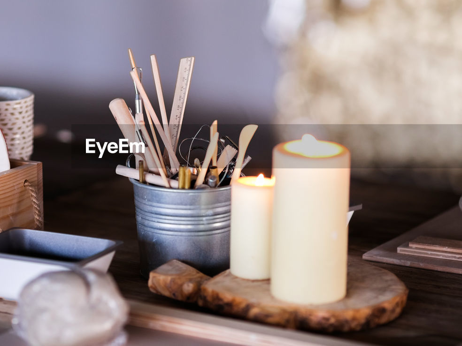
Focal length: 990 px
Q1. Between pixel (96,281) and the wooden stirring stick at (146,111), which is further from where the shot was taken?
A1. the wooden stirring stick at (146,111)

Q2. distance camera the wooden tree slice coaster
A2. approx. 1049 millimeters

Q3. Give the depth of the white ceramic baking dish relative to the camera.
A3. approx. 1102 millimeters

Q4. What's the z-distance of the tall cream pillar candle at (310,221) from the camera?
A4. approx. 1028 millimeters

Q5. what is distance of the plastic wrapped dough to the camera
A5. approx. 943 millimeters

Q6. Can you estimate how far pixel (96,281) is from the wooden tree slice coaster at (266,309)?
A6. approx. 198 millimeters

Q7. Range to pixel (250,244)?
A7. approx. 1112 millimeters

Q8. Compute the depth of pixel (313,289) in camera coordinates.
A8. approx. 1046 millimeters

